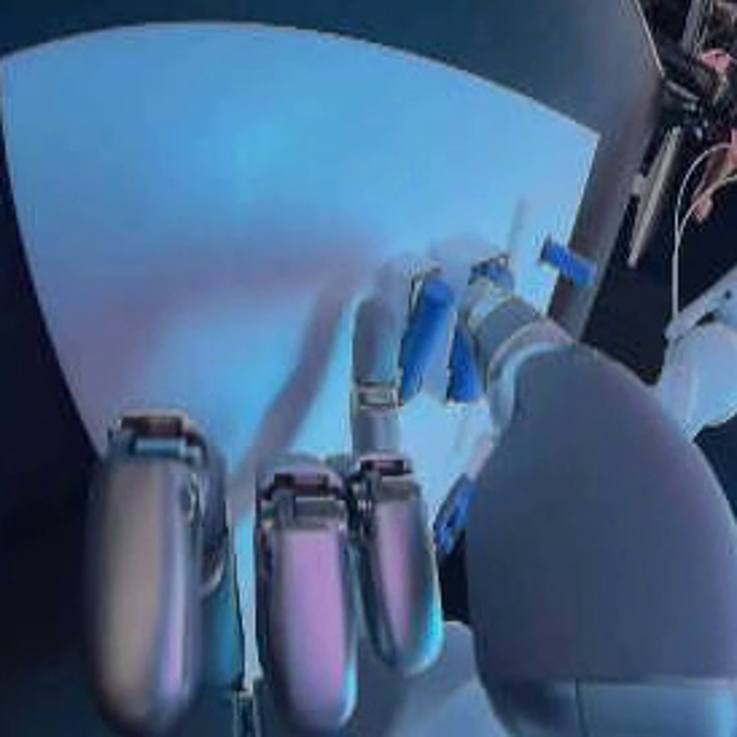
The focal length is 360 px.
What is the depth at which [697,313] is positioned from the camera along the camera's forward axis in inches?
11.74

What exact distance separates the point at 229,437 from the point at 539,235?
0.242 meters

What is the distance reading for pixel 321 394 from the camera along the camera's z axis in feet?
0.482

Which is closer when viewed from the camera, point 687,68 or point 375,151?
point 375,151

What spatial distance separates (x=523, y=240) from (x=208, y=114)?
0.700 feet

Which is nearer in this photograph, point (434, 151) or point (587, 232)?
point (434, 151)

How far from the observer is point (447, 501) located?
1.124ft

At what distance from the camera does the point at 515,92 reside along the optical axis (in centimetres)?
15.9

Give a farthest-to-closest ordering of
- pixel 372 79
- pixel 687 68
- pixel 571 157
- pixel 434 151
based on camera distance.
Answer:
pixel 687 68, pixel 571 157, pixel 434 151, pixel 372 79

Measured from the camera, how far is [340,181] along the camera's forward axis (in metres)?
0.114

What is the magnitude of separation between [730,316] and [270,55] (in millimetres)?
453

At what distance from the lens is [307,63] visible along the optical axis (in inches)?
3.49

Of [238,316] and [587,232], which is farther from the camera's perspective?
[587,232]

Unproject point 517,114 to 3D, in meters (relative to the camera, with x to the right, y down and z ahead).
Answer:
(0.075, -0.113, 0.169)

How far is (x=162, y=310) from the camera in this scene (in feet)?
0.289

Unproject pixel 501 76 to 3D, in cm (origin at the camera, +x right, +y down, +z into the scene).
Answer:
(5.8, -11.4, 14.7)

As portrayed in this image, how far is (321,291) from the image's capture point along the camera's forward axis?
0.126m

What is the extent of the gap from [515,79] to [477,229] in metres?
0.068

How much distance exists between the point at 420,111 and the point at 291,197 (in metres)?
0.058

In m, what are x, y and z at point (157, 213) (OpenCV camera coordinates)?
(-0.051, -0.030, 0.078)

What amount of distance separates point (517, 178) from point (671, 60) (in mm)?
537

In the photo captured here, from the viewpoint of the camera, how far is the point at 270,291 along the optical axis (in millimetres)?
111

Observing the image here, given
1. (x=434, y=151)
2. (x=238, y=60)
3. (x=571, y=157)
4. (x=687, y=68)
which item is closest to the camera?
(x=238, y=60)
